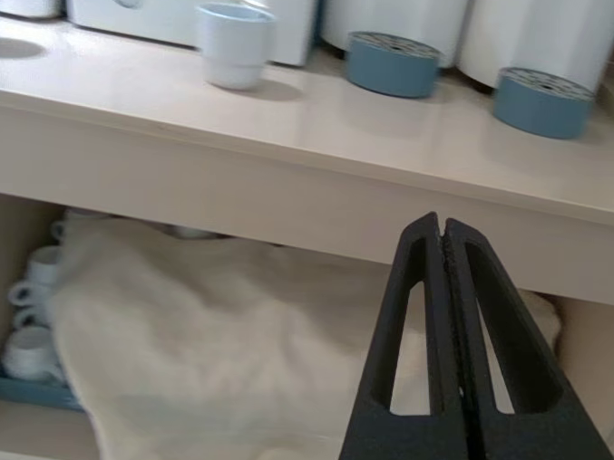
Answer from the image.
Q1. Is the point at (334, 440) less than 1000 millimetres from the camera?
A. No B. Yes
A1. B

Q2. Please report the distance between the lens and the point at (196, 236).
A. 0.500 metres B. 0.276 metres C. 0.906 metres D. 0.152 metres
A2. C

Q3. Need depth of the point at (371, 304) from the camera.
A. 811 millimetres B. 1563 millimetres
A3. A

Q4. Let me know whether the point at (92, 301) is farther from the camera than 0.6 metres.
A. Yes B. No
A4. A

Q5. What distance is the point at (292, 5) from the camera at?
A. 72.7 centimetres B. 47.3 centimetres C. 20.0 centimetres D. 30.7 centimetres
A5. A

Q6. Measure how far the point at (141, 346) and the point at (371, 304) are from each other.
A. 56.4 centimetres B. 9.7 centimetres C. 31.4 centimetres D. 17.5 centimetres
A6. C

